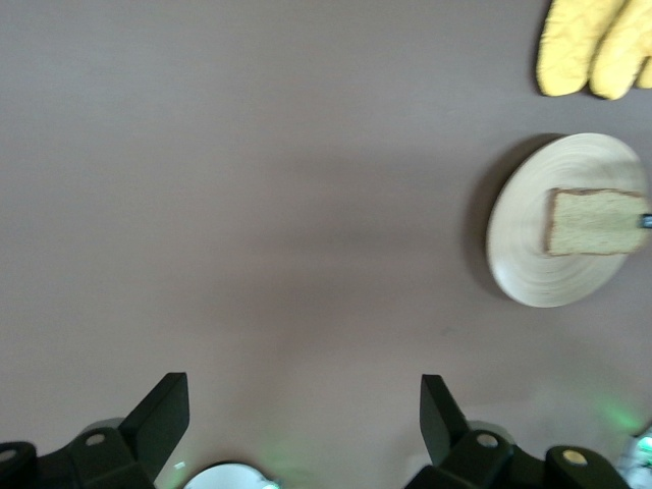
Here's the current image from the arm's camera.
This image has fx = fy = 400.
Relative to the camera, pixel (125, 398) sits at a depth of 61.6 cm.
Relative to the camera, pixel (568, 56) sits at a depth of 58.9 cm.
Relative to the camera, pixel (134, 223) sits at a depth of 53.8 cm.
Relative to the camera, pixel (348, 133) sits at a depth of 56.7 cm.
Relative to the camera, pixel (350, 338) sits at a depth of 67.7 cm.
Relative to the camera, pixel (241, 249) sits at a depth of 58.4 cm.
